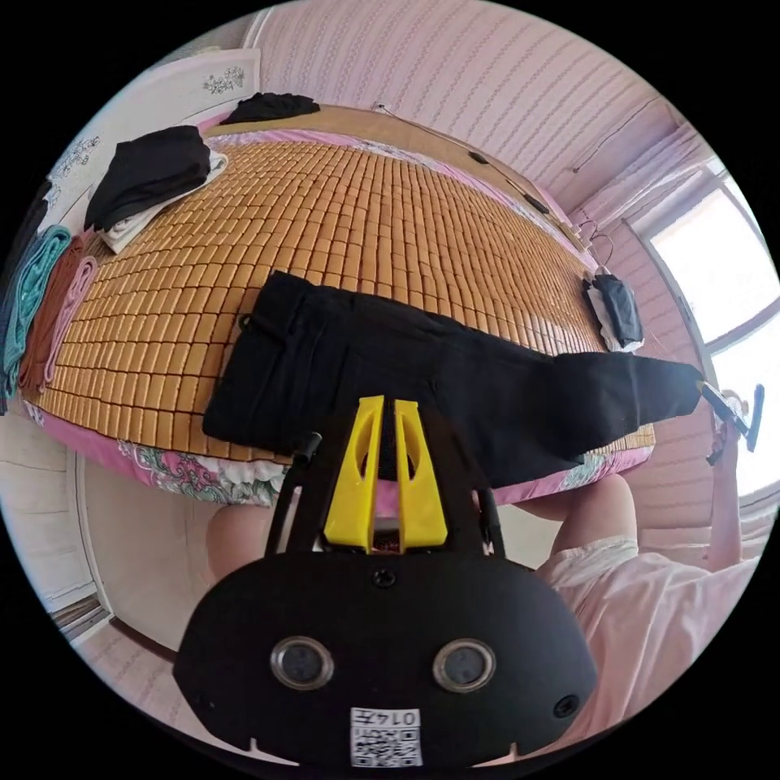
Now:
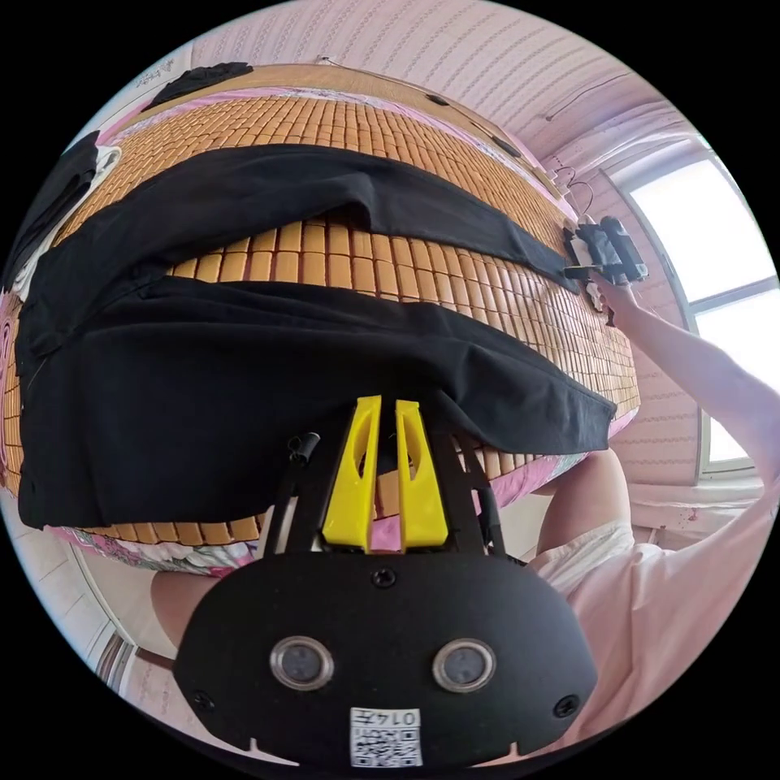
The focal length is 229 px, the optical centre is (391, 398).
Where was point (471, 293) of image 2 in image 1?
[501, 329]
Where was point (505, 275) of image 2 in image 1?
[527, 317]
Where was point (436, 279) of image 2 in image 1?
[476, 315]
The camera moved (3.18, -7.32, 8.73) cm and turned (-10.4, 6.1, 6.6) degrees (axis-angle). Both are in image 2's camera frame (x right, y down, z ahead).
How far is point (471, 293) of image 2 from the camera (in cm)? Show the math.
Match in image 1: (501, 329)
Lens distortion: too large to triangulate
Depth by eye: about 25.8 cm
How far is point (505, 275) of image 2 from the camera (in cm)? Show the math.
Match in image 1: (527, 317)
Lens distortion: too large to triangulate
Depth by eye: about 29.4 cm
